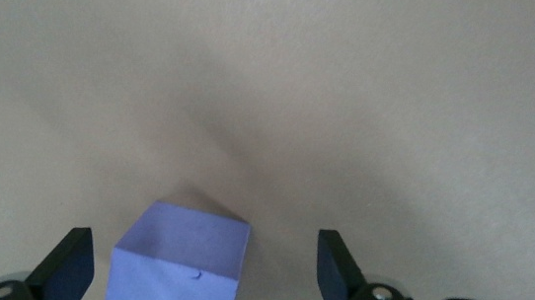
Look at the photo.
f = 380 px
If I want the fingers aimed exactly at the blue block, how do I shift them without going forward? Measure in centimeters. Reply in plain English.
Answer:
Correction is 1.3 cm left and 0.9 cm down.
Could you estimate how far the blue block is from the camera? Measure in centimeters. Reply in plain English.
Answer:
It's 17.8 cm away.
